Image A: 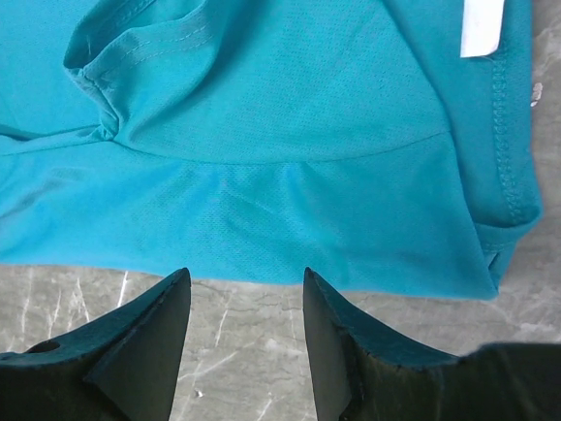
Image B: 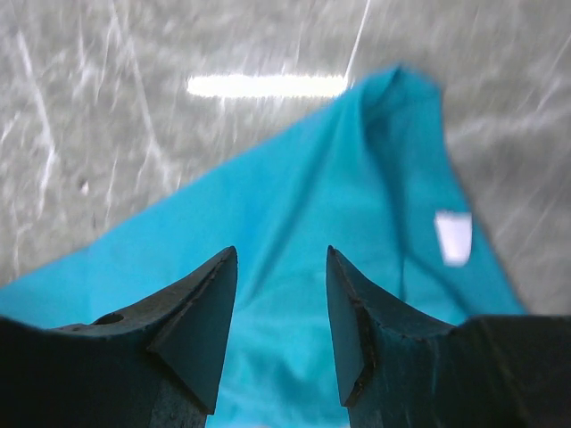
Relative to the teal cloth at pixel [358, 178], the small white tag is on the right in the image.
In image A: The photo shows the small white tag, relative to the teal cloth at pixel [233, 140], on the right.
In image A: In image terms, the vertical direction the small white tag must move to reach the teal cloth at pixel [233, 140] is down.
